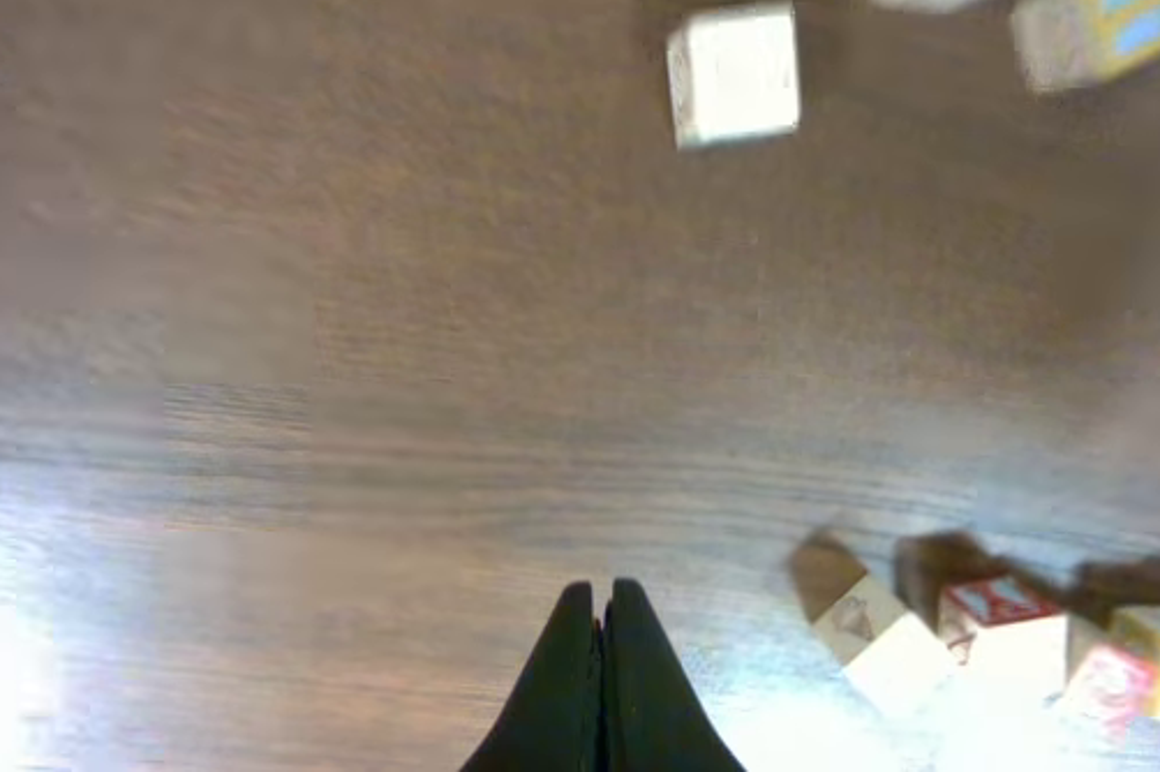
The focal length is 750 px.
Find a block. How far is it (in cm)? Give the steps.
Pixel: (733, 47)
Edges: (728, 10), (740, 136)
Apparent span = √((740 - 728)² + (136 - 10)²) = 127 px
Actual span ≈ 3.4 cm
Depth = focal length × actual span / apparent span = 750 × 3.4 / 127 = 20.1 cm
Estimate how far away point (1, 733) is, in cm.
25.0
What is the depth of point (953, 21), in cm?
24.3
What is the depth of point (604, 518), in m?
0.262
